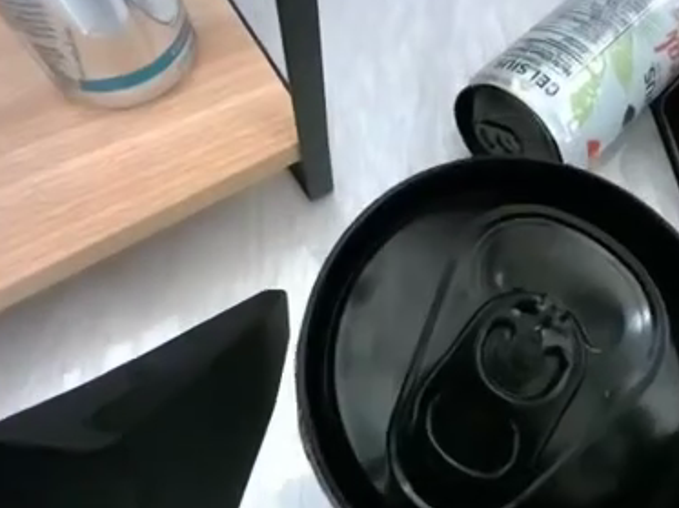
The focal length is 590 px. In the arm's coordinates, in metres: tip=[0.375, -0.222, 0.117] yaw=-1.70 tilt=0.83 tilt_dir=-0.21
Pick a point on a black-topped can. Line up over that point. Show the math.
Black-topped can: pixel (532, 315)
Going straight down, the gripper lands at: (473, 314)
Error right in the picture ~ 0.001 m
Error up in the picture ~ -0.011 m
Picture right, in the arm's axes = (cos(yaw), sin(yaw)) = (cos(-1.70), sin(-1.70)) = (-0.129, -0.992)
Picture up, in the arm's axes = (-sin(yaw), cos(yaw)) = (0.992, -0.129)
Move = error right * picture right + error up * picture up = 0.001 * (-0.129, -0.992) + (-0.011) * (0.992, -0.129) = (-0.011, 0.000) m
Goal = tip + move = (0.375, -0.222) + (-0.011, 0.000) = (0.364, -0.222) m
Length of the move = sqrt((-0.011)**2 + 0.000**2) = 0.011 m
Lined up before the move (within 0.02 m)? 0.011 < 0.02, so yes
